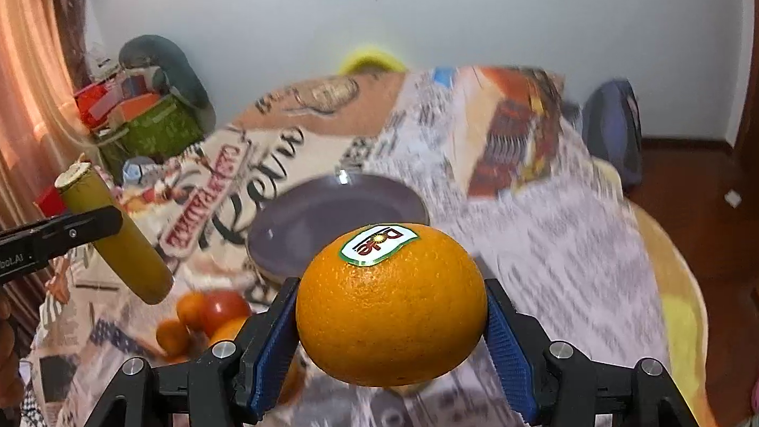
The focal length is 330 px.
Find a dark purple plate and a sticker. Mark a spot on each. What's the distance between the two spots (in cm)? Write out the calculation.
Dark purple plate: at (306, 218), depth ≈ 37.7 cm
Sticker: at (377, 242), depth ≈ 9.1 cm
Gap across the image ≈ 9.4 cm
Depth gap = 37.7 - 9.1 = 28.6 cm
Distance = sqrt(gap across the image^2 + depth gap^2) = sqrt(9.4^2 + 28.6^2) = 30.1 cm
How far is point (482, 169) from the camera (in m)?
0.40
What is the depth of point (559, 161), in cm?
39.6
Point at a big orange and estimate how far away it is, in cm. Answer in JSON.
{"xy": [392, 307], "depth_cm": 8.1}
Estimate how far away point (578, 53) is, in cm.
114.8
